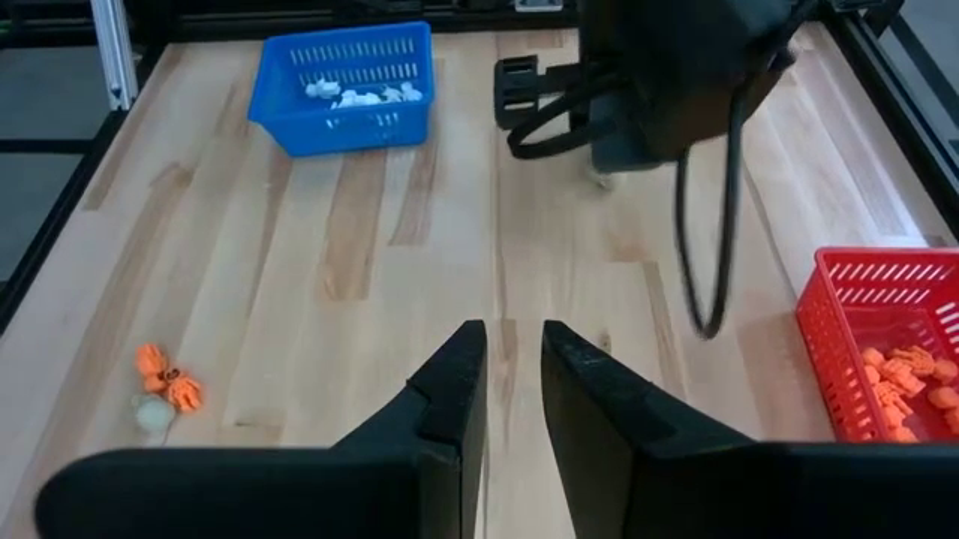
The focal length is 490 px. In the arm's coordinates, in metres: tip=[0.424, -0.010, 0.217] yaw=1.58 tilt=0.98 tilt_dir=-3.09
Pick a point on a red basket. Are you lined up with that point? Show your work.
Red basket: pixel (880, 294)
Spot straight below the gripper: (519, 512)
Gap right in the picture ≈ 0.251 m
Gap up in the picture ≈ 0.128 m
Picture right, in the arm's axes = (cos(yaw), sin(yaw)) = (cos(1.58), sin(1.58)) = (-0.009, 1.000)
Picture up, in the arm's axes = (-sin(yaw), cos(yaw)) = (-1.000, -0.009)
Move = gap right × picture right + gap up × picture up = 0.251 × (-0.009, 1.000) + 0.128 × (-1.000, -0.009) = (-0.130, 0.250) m
Goal = tip + move = (0.424, -0.010) + (-0.130, 0.250) = (0.294, 0.240) m
Length of the move = √((-0.130)² + 0.250²) = 0.282 m
Lined up (within 0.02 m)? 0.282 ≥ 0.02, so no
